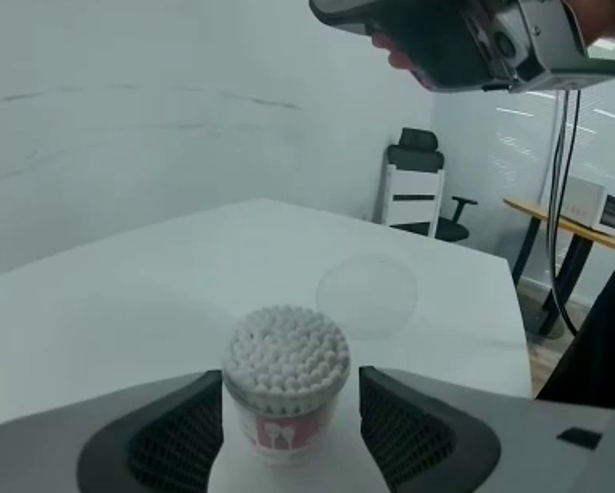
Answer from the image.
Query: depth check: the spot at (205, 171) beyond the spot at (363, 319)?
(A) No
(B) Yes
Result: B
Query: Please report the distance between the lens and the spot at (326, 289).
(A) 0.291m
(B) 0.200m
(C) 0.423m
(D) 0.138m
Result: A
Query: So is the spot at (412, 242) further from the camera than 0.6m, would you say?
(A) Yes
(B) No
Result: B
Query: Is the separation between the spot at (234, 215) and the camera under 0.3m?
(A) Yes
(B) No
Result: B
